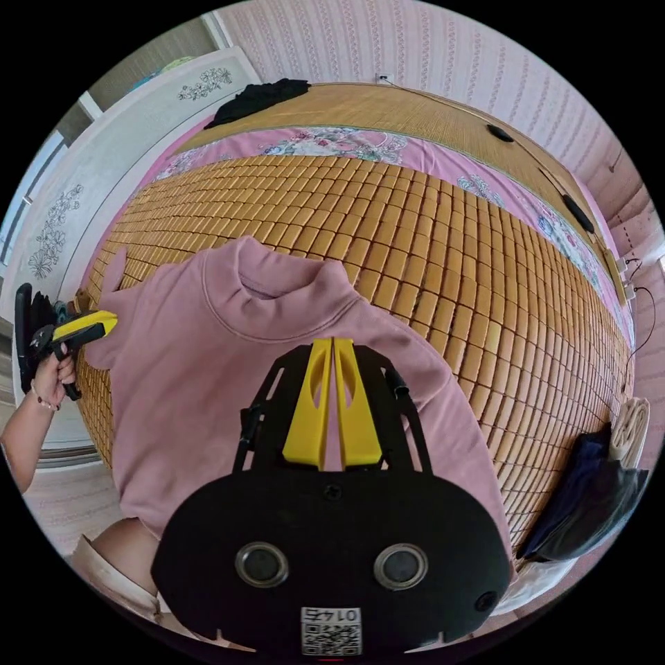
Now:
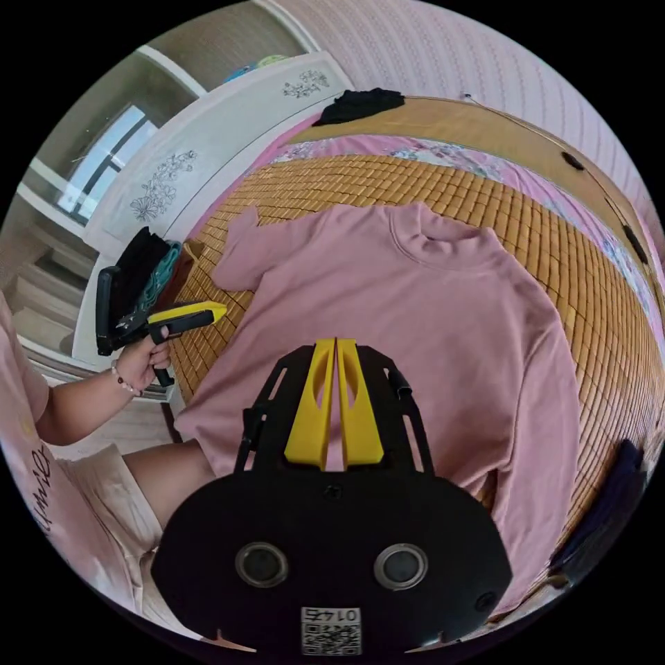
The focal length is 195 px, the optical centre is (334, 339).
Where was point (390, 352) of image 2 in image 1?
hidden
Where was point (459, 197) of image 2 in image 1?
[334, 195]
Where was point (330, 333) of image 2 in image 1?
[188, 415]
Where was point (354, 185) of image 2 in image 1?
[212, 204]
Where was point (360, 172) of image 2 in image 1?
[224, 183]
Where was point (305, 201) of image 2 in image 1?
[163, 234]
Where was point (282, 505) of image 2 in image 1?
on the gripper
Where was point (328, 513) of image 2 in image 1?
on the gripper
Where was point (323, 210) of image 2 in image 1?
[175, 245]
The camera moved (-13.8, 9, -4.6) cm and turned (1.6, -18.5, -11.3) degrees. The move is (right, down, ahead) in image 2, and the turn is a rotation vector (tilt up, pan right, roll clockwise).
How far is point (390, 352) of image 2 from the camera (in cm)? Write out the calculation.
In image 1: hidden, so can't triangulate
Estimated depth ≈ 28.1 cm
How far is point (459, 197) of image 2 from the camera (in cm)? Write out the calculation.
In image 1: (334, 195)
Lens distortion: too large to triangulate
Estimated depth ≈ 30.1 cm
